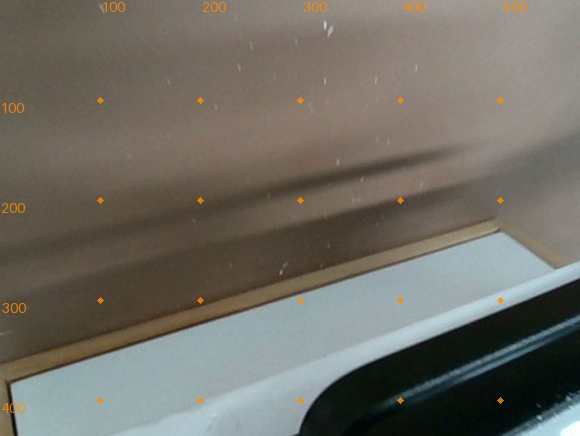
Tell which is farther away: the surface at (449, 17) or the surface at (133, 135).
The surface at (449, 17).

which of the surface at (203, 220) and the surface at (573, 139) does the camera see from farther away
The surface at (573, 139).

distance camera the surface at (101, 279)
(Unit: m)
0.270 metres.

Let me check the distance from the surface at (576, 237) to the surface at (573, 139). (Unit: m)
0.128 metres.

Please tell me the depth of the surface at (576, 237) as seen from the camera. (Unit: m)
0.507 metres.

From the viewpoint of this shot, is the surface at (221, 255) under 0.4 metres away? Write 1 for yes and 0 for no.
1

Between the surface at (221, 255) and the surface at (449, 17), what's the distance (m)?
0.177 metres.

